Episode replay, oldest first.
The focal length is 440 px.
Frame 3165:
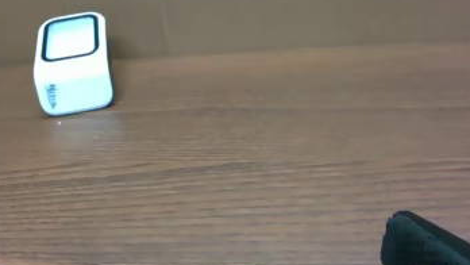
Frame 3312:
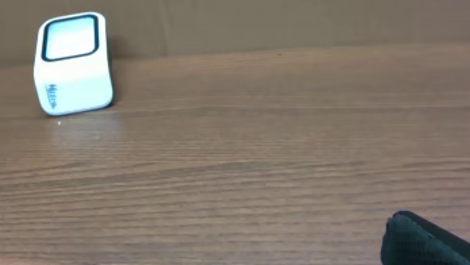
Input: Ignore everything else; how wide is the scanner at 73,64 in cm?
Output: Around 8.7 centimetres.
